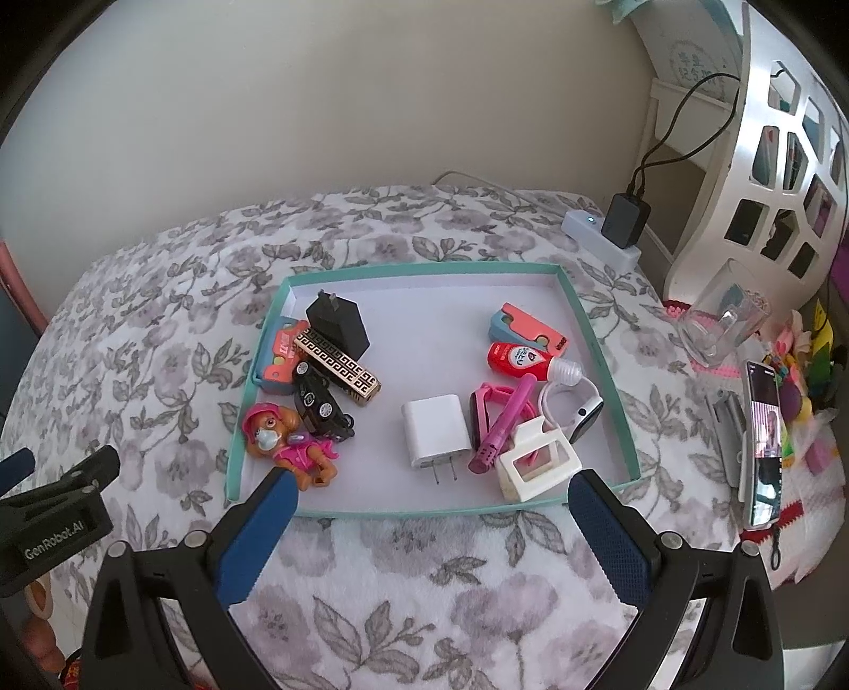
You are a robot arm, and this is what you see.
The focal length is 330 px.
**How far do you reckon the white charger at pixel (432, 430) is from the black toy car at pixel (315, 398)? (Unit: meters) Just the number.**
0.085

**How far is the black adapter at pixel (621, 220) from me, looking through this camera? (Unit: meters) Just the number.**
0.320

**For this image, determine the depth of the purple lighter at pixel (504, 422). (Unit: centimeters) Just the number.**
20.6

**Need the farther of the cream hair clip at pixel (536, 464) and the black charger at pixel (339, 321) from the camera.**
black charger

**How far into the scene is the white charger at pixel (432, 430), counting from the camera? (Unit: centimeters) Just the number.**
21.4

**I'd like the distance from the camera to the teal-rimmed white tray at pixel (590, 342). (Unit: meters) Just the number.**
0.266

